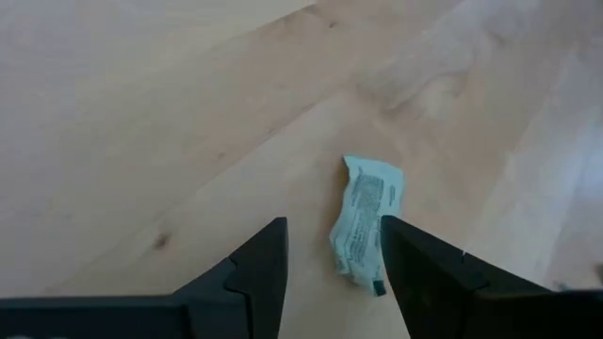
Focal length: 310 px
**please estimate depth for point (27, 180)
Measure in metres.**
approximately 0.090 m

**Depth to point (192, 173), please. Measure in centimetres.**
approximately 10.8 cm

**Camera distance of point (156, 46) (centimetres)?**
approximately 12.2 cm

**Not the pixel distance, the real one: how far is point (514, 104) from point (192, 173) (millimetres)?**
approximately 211 mm

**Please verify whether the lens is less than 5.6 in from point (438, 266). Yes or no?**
yes

